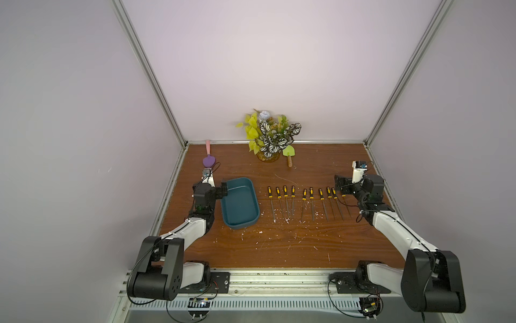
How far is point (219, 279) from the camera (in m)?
0.757
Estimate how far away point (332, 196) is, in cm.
99.8
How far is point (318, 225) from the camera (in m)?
0.898
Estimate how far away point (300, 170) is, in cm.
111.4
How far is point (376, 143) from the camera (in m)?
1.216
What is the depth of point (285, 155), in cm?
116.8
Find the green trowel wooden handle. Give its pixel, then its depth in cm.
(289, 151), 119.3 cm
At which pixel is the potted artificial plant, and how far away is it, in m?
(267, 136), 0.901 m
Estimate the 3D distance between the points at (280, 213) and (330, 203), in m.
0.255
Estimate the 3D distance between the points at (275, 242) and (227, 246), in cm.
21.0
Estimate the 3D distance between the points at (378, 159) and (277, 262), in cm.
87.7
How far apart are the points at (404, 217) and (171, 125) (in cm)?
134.6
